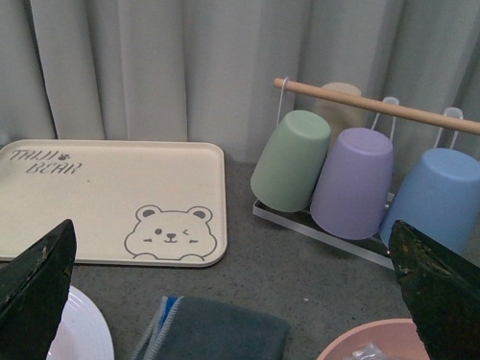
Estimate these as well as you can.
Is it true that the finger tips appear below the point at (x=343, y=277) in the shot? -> no
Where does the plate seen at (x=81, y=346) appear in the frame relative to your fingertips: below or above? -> below
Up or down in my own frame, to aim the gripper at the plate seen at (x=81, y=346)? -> down
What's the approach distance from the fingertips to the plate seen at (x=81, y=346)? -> 12.9 cm
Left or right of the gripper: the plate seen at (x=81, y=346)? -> left
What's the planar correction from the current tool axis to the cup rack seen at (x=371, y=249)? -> 20.3 cm to the right and 26.6 cm down
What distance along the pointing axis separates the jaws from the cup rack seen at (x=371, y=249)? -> 25.5 cm
